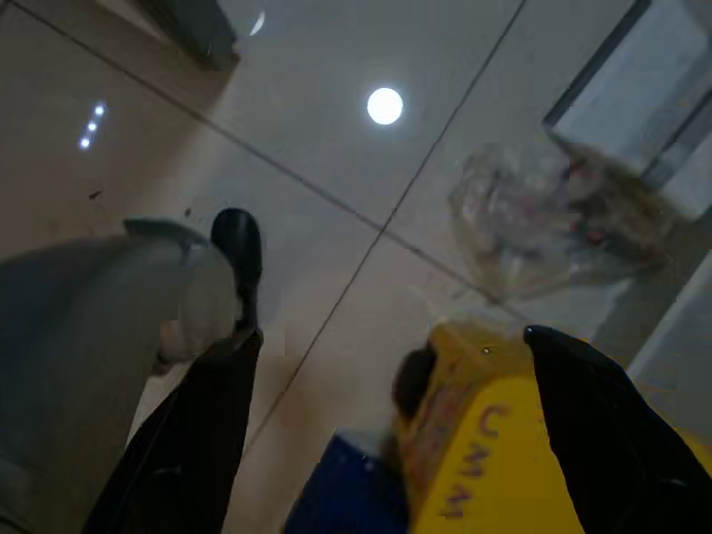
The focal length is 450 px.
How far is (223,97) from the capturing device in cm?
60.3

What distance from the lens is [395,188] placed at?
0.617 meters

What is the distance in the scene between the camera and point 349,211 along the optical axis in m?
0.624

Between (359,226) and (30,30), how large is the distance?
50.7cm

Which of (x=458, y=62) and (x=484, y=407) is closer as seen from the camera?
(x=484, y=407)

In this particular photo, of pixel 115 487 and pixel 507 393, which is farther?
pixel 507 393

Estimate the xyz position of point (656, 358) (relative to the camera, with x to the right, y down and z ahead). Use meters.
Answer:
(0.393, 0.125, 0.587)

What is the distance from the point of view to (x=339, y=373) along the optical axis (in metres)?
0.644

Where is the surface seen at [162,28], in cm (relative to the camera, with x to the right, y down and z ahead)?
(-19.3, -23.5, 44.9)

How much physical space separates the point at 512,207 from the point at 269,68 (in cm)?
36.8

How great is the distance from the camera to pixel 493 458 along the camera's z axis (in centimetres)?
37.6

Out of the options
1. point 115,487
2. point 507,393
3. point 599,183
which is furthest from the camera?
point 599,183

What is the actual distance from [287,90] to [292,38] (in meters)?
0.067

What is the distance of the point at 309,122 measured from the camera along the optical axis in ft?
1.996

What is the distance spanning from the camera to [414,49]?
59.8 cm

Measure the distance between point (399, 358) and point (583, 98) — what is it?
1.322ft

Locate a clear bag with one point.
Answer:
[555, 224]

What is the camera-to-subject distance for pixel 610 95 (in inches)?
20.57
